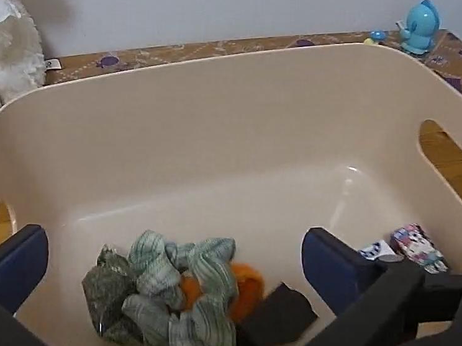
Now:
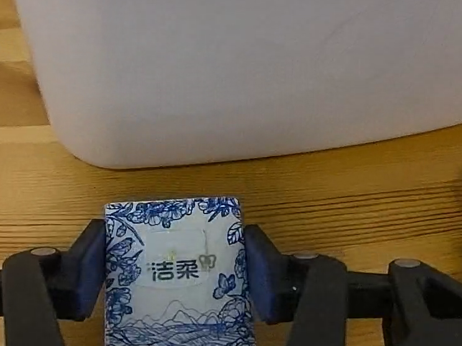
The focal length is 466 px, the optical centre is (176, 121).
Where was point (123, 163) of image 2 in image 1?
out of view
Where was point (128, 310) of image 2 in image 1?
out of view
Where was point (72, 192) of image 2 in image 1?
out of view
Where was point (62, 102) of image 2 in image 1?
out of view
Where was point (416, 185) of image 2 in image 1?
out of view
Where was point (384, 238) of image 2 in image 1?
out of view
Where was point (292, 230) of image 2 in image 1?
out of view
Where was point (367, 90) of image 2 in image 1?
out of view
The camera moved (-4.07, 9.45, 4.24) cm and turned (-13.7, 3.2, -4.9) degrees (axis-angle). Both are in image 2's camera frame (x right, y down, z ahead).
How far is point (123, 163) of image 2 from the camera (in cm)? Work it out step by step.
Match in image 1: out of view, so can't triangulate
Estimated depth ≈ 19.8 cm
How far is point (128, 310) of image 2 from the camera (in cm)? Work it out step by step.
Match in image 1: out of view, so can't triangulate
Estimated depth ≈ 13.1 cm
